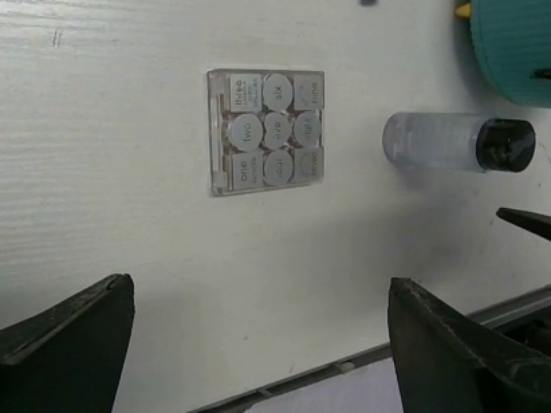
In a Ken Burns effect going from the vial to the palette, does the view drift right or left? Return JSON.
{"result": "left"}
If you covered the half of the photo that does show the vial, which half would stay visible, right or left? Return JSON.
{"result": "left"}
